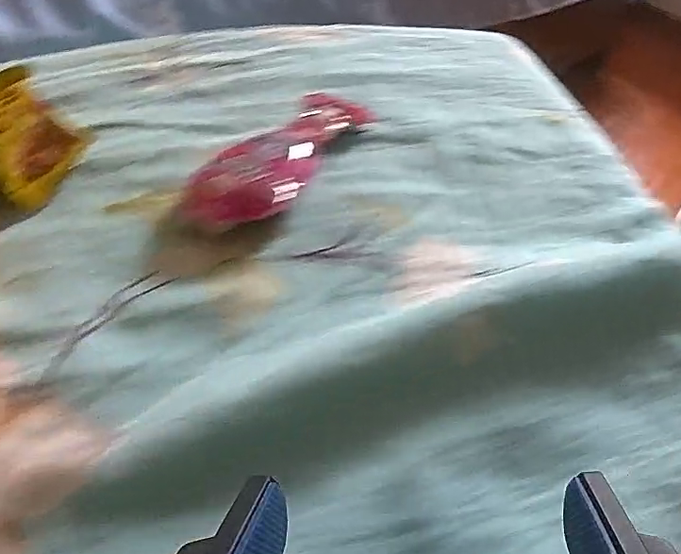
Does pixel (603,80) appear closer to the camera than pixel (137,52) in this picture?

no

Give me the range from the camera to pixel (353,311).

Estimated at 7.1 inches.

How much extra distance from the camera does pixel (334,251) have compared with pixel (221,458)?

Close to 2.3 inches.

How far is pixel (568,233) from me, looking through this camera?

Pixel (568,233) sits about 8.4 inches away.

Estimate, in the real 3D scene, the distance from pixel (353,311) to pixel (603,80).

It comes to 63.7 inches.

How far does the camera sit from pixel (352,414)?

It's about 6.0 inches away.

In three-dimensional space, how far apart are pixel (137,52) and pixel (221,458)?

That's roughly 10.9 inches.

